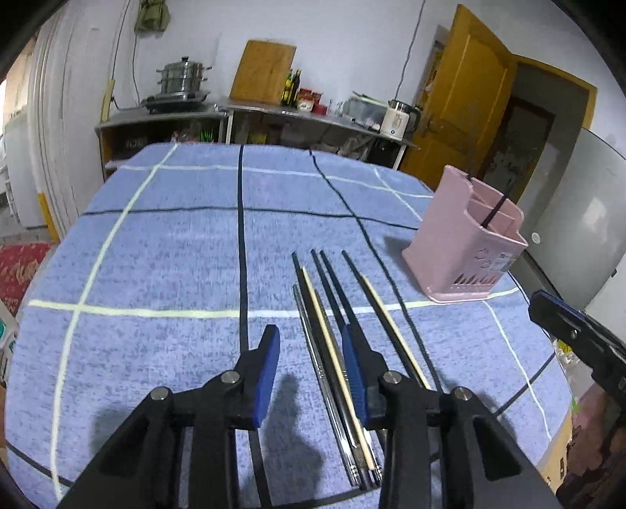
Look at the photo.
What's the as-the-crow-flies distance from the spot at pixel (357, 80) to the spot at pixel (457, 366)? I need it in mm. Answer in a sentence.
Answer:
The Euclidean distance from the spot at pixel (357, 80) to the spot at pixel (457, 366) measures 1764 millimetres.
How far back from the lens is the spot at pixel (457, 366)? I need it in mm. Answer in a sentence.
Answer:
Seen from the camera, the spot at pixel (457, 366) lies at a depth of 199 millimetres.
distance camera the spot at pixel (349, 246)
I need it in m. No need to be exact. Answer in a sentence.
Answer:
The estimated depth of the spot at pixel (349, 246) from the camera is 0.30 metres.
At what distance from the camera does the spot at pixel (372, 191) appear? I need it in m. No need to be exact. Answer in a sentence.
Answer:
The camera sees the spot at pixel (372, 191) at a depth of 0.46 metres.
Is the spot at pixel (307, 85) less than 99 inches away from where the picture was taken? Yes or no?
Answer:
yes
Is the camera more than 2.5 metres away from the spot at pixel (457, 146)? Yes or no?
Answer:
no
